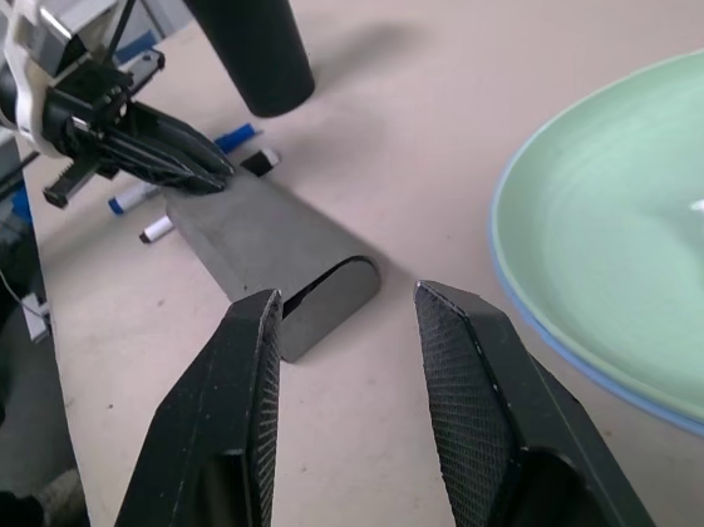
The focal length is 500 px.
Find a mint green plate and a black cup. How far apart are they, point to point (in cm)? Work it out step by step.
Mint green plate: at (602, 247), depth ≈ 19.6 cm
Black cup: at (237, 34), depth ≈ 36.1 cm
Gap in the image plane ≈ 23.5 cm
Depth gap = 36.1 − 19.6 = 16.5 cm
Total distance = √(gap in the image plane² + depth gap²) = √(23.5² + 16.5²) = 28.7 cm
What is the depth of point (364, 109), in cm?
35.8
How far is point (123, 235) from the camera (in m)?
0.37
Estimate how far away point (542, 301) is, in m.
0.18
